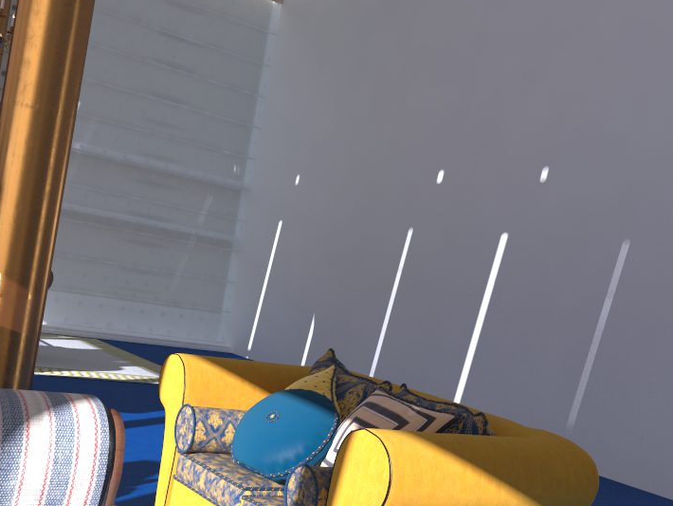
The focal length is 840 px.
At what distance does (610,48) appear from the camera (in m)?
8.32

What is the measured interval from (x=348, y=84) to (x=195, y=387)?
8585 millimetres

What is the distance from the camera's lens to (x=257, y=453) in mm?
3245

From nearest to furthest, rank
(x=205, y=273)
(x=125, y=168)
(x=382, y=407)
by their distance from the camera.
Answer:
(x=382, y=407) < (x=125, y=168) < (x=205, y=273)

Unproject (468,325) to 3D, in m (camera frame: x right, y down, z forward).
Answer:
(1.44, 0.79, 9.21)

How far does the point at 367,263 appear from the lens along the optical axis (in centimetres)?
1082

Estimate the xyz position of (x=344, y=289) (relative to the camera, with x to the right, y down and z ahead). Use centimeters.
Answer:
(10, 48, 1111)

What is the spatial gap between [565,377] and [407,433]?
5.76 meters

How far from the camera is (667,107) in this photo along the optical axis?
25.3 feet

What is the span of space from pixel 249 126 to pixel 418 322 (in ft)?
16.9

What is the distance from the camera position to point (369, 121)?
37.0 feet

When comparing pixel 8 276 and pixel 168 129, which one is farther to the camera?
pixel 168 129

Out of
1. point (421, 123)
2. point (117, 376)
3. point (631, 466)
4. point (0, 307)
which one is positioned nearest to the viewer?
point (0, 307)

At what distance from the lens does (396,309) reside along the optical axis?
10209mm

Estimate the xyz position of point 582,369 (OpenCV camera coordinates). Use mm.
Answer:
(2304, 1096, 7936)

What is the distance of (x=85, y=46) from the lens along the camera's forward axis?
5.81m

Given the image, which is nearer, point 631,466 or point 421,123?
point 631,466

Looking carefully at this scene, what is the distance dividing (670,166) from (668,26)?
1315 millimetres

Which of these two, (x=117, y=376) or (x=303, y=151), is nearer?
(x=117, y=376)

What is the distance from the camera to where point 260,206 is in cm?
1325

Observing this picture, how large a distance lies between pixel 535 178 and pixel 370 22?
4.01 metres

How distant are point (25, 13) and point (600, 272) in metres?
5.41

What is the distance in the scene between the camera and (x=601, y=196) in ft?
26.6
